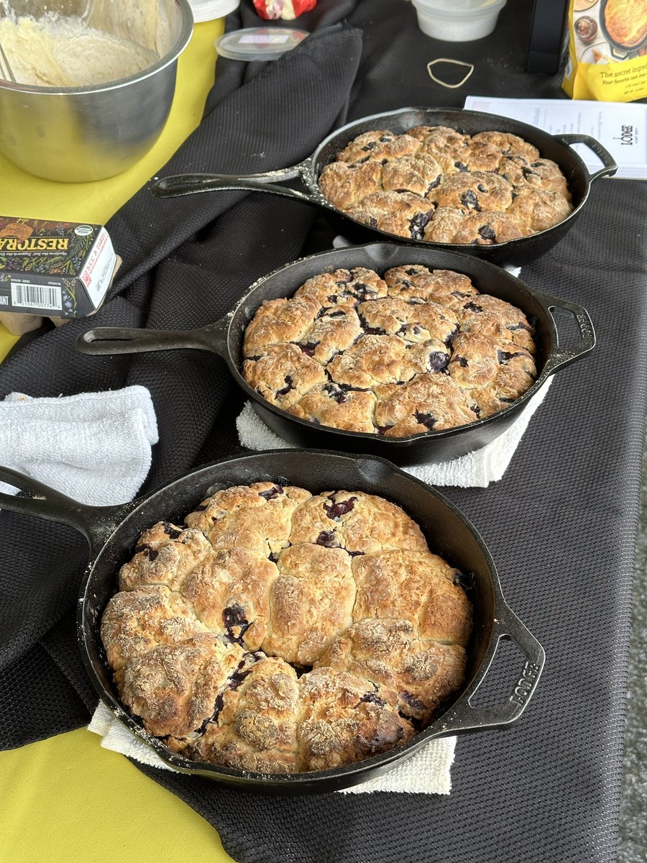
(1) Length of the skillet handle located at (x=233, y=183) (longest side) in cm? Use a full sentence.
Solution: The object referred to as the skillet handle located at (x=233, y=183) is roughly 15.7 centimeters long.
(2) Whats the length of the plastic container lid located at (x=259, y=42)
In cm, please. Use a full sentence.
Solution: The maximum extent of the plastic container lid located at (x=259, y=42) is roughly 11.0 centimeters.
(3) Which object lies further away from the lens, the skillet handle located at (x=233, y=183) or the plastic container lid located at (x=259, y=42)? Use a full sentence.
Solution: Ranking the skillet handle located at (x=233, y=183) and the plastic container lid located at (x=259, y=42) by depth, the farther comes out as the plastic container lid.
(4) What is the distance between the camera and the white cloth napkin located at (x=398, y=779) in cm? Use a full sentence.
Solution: Relative to the camera, the white cloth napkin located at (x=398, y=779) sits at a depth of 80.3 centimeters.
